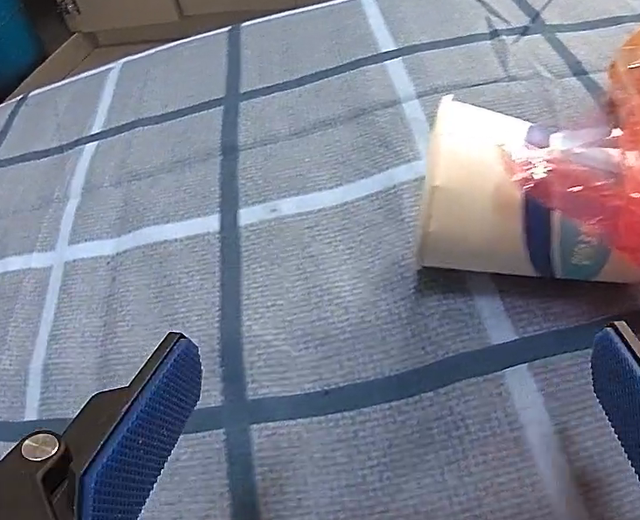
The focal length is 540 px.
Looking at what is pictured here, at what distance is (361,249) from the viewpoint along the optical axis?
9.24 inches

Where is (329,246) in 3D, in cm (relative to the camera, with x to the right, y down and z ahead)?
(0.4, -0.6, 24.1)

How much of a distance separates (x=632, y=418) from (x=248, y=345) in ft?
0.518

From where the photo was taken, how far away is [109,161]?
1.056ft

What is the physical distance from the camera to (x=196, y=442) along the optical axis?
0.646 ft

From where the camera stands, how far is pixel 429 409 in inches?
7.20

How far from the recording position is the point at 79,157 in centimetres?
33.5

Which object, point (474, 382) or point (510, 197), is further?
point (474, 382)

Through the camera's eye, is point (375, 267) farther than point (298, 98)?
No

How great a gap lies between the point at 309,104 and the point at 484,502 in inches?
9.20

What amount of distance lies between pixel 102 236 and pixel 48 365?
0.079m

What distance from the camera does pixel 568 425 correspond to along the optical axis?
16.3 centimetres

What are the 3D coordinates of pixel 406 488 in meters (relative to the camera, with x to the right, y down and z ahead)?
(0.027, 0.077, 0.168)

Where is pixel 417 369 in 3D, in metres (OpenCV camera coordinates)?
(0.035, 0.041, 0.193)

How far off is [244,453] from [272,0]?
135.4 centimetres

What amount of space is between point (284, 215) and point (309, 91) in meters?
0.099

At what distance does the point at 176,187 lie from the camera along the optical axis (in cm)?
29.1

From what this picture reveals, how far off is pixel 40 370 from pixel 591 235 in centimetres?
24.1

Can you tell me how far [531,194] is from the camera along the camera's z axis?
0.521 ft

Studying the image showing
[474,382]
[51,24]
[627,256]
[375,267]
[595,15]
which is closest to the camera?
[627,256]

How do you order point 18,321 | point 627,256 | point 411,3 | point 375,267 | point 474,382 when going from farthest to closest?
point 411,3 > point 18,321 > point 375,267 > point 474,382 > point 627,256

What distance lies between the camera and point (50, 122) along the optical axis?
376mm

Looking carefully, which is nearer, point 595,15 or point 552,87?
point 552,87
